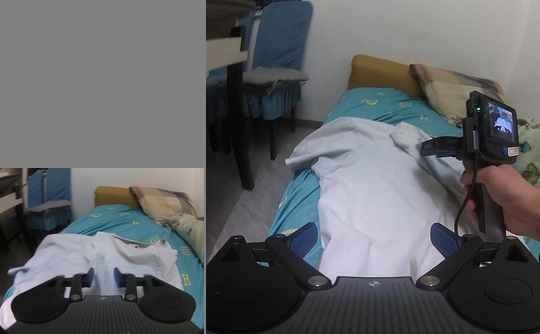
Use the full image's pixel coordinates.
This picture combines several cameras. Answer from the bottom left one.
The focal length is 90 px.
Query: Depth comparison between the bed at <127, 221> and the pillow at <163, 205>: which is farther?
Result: the pillow
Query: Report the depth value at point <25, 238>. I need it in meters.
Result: roughly 0.533 meters
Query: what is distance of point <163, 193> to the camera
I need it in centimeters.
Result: roughly 60.8 centimeters
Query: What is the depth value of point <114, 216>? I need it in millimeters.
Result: roughly 543 millimeters
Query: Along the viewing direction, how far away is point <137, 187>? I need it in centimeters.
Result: roughly 65.1 centimeters
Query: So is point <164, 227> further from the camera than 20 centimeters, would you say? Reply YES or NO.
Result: YES
